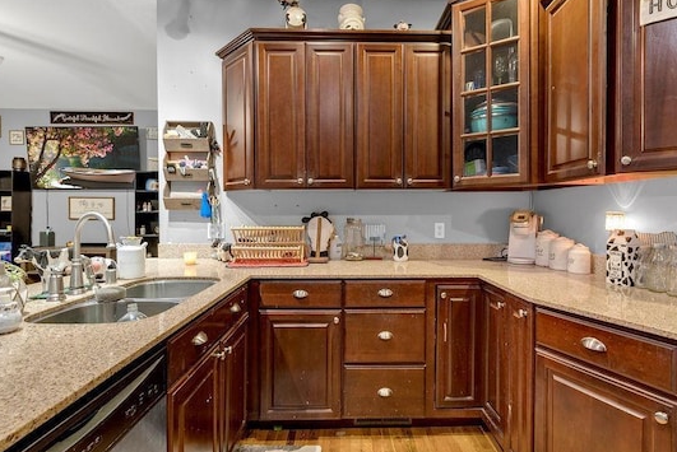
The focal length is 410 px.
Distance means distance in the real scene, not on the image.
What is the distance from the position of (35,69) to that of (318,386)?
192 inches

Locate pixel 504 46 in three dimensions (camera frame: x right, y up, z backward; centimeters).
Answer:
(92, 100, -225)

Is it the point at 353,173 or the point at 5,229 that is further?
the point at 5,229

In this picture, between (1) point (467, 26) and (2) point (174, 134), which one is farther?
(2) point (174, 134)

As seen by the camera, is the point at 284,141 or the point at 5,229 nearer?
the point at 284,141

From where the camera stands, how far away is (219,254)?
112 inches

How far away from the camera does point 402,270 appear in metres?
2.46

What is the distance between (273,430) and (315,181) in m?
1.51

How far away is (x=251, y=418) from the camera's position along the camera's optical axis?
2.35m

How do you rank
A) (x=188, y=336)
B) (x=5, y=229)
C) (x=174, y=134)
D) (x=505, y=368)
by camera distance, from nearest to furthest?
(x=188, y=336)
(x=505, y=368)
(x=174, y=134)
(x=5, y=229)

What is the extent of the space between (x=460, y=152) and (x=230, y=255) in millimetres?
1626

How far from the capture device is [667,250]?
1692 mm

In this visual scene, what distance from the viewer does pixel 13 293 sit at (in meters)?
1.31

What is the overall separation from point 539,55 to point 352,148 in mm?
1174

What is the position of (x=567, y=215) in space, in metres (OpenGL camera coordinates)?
(1.44, 0.06, -2.52)

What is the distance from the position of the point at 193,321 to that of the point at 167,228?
172 cm

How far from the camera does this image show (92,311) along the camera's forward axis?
1.75m

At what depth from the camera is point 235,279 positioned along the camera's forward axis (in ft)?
7.21

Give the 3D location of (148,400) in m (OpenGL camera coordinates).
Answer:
(-0.53, -0.49, -1.19)

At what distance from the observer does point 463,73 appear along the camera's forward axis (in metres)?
2.41

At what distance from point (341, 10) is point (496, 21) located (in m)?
1.06

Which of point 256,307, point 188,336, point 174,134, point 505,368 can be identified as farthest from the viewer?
point 174,134

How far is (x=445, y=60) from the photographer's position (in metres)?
2.58
